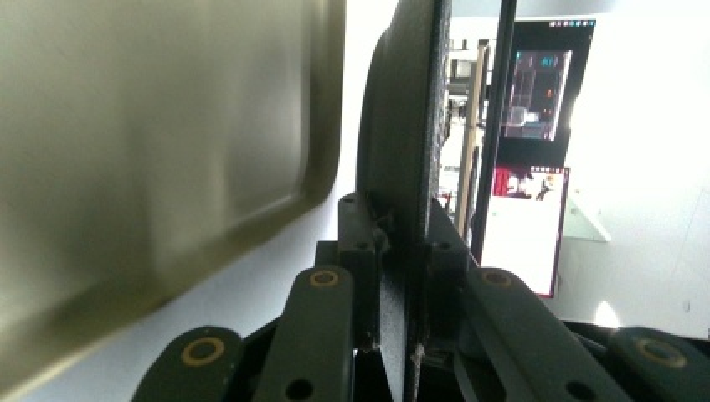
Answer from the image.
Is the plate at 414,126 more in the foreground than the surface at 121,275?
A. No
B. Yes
B.
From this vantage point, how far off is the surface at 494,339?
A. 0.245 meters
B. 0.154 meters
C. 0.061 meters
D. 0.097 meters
C.
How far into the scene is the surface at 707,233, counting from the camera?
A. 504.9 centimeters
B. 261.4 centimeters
B.
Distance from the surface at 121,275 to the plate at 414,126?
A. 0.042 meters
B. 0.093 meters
B.
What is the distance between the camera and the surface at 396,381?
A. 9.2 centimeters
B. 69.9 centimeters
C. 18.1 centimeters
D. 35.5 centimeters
A.
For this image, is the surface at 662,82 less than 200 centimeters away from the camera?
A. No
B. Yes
A.
